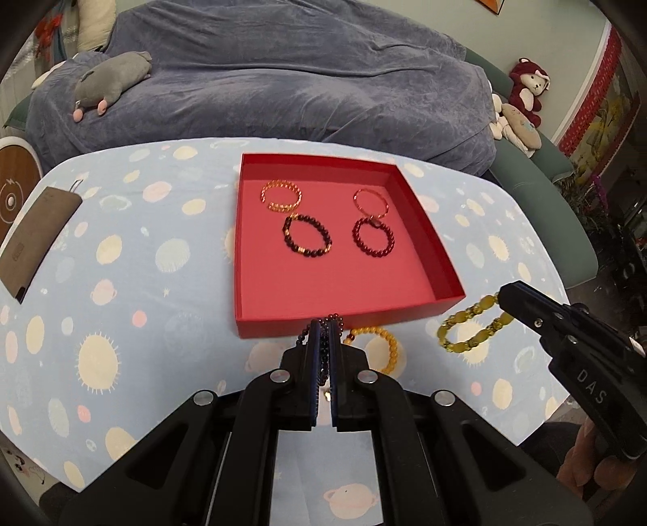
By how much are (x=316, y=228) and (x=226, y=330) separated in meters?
0.17

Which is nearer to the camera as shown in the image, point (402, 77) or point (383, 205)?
point (383, 205)

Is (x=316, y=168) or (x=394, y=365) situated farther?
(x=316, y=168)

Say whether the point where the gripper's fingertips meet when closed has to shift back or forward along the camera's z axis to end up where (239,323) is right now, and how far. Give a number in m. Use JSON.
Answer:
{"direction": "forward", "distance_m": 0.054}

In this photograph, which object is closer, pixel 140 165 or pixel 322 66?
pixel 140 165

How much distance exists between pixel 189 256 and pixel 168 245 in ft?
0.12

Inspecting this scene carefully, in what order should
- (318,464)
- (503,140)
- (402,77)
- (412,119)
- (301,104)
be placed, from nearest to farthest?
(318,464), (301,104), (412,119), (402,77), (503,140)

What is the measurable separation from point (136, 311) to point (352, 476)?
0.27 meters

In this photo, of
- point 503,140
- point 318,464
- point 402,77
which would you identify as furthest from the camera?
point 503,140

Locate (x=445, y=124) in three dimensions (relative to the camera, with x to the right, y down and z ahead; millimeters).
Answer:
(538, -612, 885)

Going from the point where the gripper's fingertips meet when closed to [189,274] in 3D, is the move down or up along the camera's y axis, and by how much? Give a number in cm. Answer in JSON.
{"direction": "up", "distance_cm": 2.2}

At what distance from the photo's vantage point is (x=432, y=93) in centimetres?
93.3

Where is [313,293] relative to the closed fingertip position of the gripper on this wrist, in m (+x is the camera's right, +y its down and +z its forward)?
(-0.011, -0.002, 0.135)

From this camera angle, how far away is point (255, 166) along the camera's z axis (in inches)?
12.83

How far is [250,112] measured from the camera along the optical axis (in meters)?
0.69

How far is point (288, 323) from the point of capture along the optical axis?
7.85 inches

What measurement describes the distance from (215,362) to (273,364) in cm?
5.6

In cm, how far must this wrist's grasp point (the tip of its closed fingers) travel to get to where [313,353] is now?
4.0

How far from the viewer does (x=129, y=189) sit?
289 mm

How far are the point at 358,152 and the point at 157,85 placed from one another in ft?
2.99

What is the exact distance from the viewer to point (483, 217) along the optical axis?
0.45m

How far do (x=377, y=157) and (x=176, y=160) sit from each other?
382mm

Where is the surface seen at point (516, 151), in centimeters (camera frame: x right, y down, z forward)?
(122.2, -70.3, 110.4)

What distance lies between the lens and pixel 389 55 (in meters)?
0.92

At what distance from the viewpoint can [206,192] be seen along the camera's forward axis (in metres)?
0.32

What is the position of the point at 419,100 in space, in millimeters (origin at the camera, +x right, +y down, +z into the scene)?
(435, -739, 900)

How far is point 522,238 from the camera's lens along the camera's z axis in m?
0.46
